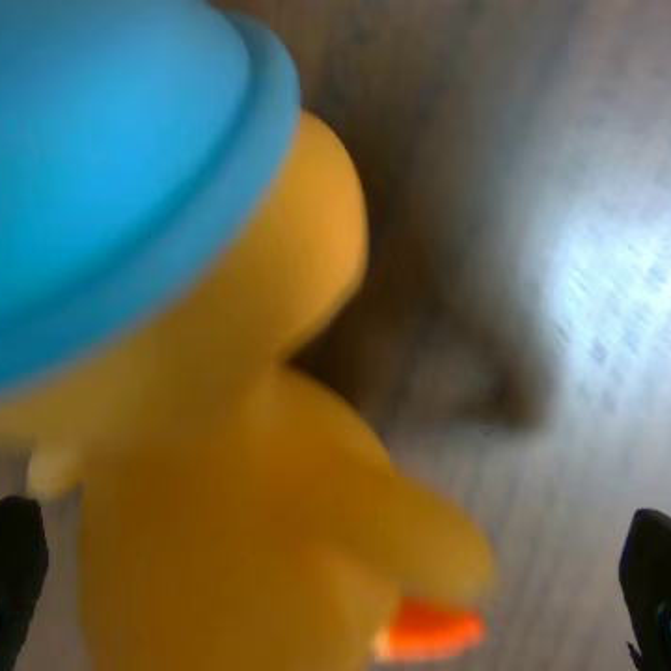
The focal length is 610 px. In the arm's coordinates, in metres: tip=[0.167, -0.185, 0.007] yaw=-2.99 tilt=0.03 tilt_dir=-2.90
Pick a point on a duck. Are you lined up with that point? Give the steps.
Duck: pixel (239, 504)
Going straight down, the gripper lands at: (323, 555)
Gap right in the image ≈ -0.011 m
Gap up in the image ≈ 0.019 m
Image right, in the arm's axes = (cos(yaw), sin(yaw)) = (cos(-2.99), sin(-2.99)) = (-0.989, -0.151)
Image up, in the arm's axes = (-sin(yaw), cos(yaw)) = (0.151, -0.989)
Move = gap right · image right + gap up · image up = -0.011 · (-0.989, -0.151) + 0.019 · (0.151, -0.989) = (0.014, -0.017) m
Goal = tip + move = (0.167, -0.185) + (0.014, -0.017) = (0.181, -0.202) m
Length of the move = √(0.014² + (-0.017)²) = 0.022 m
Lined up (within 0.02 m)? 0.022 ≥ 0.02, so no
